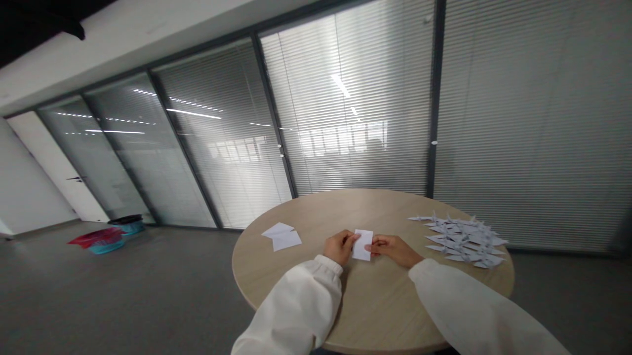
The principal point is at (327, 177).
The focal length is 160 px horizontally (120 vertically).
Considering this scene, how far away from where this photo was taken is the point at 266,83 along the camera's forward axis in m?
1.15

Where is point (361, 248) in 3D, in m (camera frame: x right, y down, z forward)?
(0.082, 0.227, 0.380)

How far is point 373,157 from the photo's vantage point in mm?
1387

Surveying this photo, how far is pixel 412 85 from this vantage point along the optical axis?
0.97 metres

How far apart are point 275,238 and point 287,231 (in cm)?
5.8

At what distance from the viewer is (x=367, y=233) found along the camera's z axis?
393 mm

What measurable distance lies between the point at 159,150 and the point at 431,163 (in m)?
2.93

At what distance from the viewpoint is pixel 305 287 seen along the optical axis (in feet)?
0.93

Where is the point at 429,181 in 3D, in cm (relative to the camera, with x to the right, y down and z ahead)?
(73.4, 2.8, 113.2)

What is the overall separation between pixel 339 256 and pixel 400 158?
1008mm

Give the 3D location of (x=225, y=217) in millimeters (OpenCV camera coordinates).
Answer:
(-1328, 677, 2066)

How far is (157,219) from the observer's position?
94.31 inches

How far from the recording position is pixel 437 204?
0.66 metres

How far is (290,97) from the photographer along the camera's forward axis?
3.894 ft

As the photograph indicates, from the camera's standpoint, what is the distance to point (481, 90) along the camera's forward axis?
89.0 centimetres

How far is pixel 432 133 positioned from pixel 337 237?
43.21 inches
